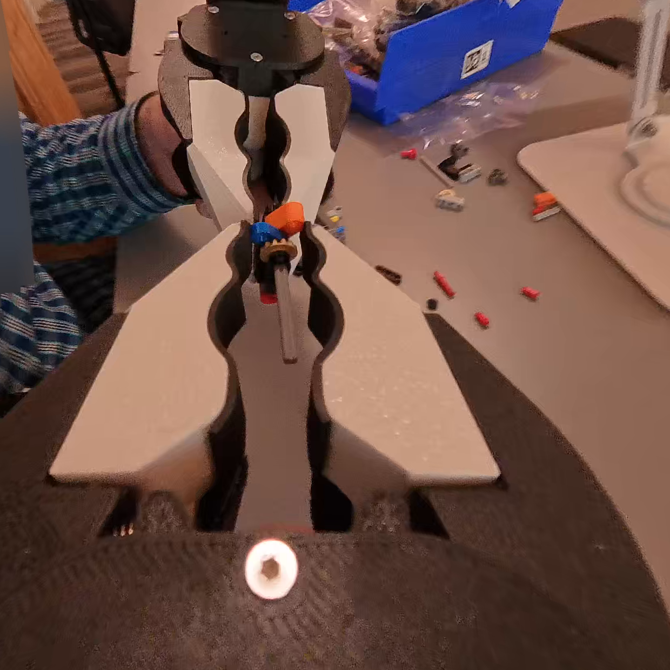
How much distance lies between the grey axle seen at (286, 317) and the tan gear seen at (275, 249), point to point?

23 millimeters

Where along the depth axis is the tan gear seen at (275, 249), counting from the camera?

140 millimeters

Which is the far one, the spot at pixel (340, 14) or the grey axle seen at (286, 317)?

the spot at pixel (340, 14)

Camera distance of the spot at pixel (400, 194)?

406 millimeters

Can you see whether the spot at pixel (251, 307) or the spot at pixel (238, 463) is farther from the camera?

the spot at pixel (251, 307)

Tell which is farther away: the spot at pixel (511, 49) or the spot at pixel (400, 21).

the spot at pixel (511, 49)

